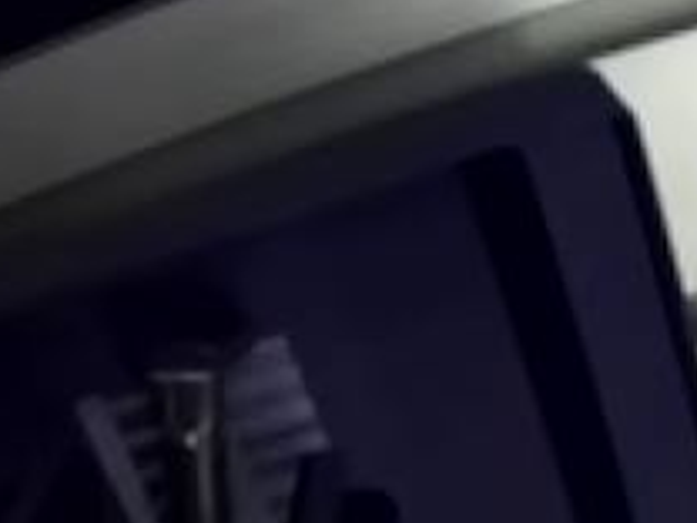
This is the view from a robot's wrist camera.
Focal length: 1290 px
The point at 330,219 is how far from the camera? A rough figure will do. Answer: 19 centimeters
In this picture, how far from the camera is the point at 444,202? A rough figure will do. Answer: 19 centimeters
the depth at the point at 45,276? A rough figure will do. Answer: 17 centimeters
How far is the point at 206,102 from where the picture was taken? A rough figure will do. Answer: 19 centimeters
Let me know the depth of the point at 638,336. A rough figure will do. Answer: 17 centimeters
